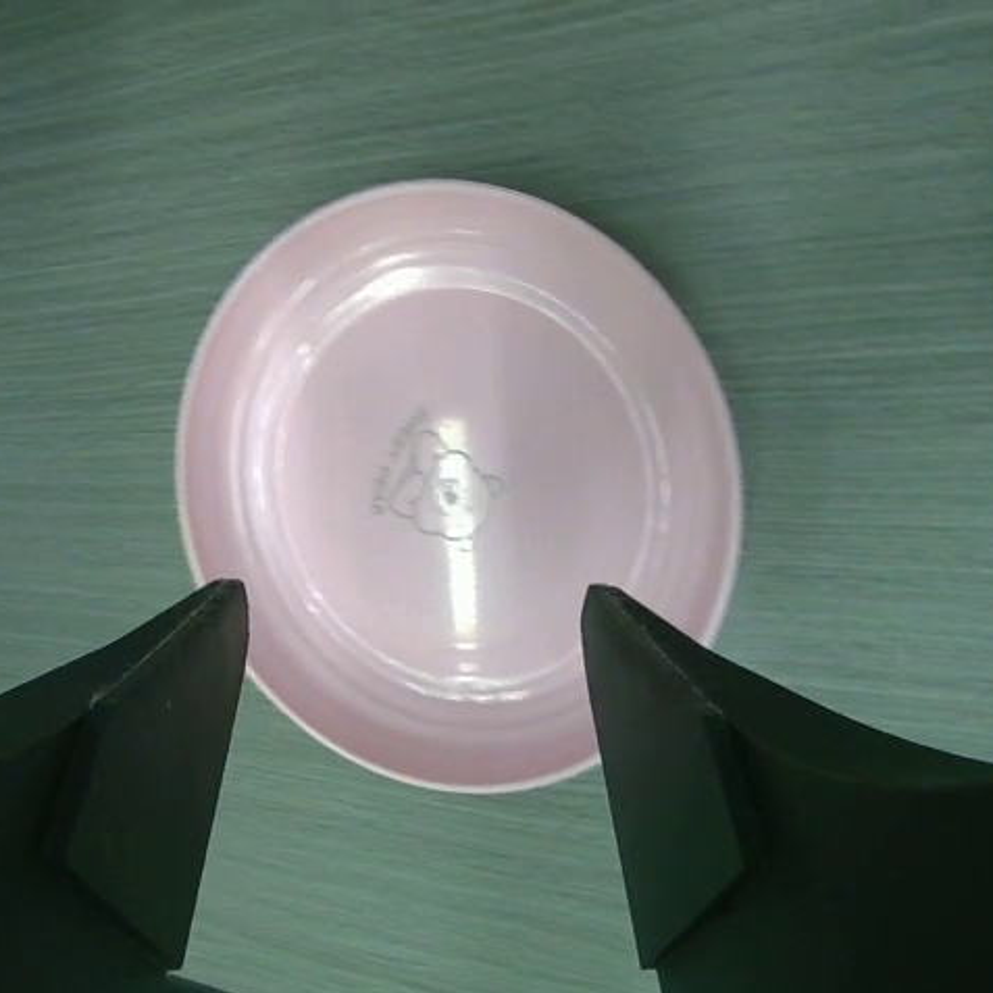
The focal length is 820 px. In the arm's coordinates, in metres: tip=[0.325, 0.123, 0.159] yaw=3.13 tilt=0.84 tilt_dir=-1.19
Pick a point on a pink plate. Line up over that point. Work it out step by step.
Pink plate: pixel (456, 421)
Going straight down, the gripper lands at: (572, 514)
Gap right in the image ≈ -0.040 m
Gap up in the image ≈ 0.030 m
Image right, in the arm's axes = (cos(yaw), sin(yaw)) = (cos(3.13), sin(3.13)) = (-1.000, 0.012)
Image up, in the arm's axes = (-sin(yaw), cos(yaw)) = (-0.012, -1.000)
Move = gap right × image right + gap up × image up = -0.040 × (-1.000, 0.012) + 0.030 × (-0.012, -1.000) = (0.040, -0.030) m
New position = tip + move = (0.325, 0.123) + (0.040, -0.030) = (0.365, 0.093) m
Distance to move = √(0.040² + (-0.030)²) = 0.050 m
Lined up already (within 0.02 m)? 0.050 ≥ 0.02, so no
